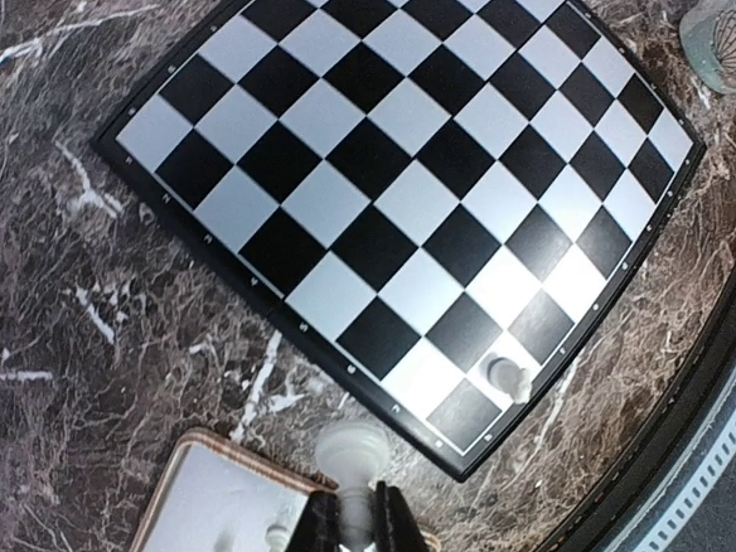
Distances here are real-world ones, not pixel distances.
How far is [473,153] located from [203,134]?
0.459 feet

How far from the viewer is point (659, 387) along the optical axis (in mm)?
249

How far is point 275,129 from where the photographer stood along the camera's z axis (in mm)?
206

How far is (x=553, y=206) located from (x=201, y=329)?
203mm

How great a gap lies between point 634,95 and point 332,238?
8.41 inches

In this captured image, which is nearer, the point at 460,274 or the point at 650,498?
the point at 460,274

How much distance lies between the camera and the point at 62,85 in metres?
0.208

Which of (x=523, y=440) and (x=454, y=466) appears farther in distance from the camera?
(x=523, y=440)

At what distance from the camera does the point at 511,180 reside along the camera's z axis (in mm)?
218

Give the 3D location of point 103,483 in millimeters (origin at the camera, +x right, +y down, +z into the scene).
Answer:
(-166, 132, 217)

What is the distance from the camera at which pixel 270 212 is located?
20.7cm

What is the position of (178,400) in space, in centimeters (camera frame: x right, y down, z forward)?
(-10.6, 7.0, 22.1)

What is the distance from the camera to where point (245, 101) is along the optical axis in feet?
0.670

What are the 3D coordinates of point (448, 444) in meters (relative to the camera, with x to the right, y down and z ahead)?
(0.044, 0.090, 0.218)

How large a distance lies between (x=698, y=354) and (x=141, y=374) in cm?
37.4

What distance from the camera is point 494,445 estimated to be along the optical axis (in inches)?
8.70

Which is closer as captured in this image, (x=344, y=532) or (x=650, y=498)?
(x=344, y=532)

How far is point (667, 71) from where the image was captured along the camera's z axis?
9.68 inches

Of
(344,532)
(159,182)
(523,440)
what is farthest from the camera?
(523,440)

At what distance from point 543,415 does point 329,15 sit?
0.262m

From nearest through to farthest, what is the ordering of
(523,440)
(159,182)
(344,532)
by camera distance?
(344,532), (159,182), (523,440)

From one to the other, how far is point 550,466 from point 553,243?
0.141 m

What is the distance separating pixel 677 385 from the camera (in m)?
0.250
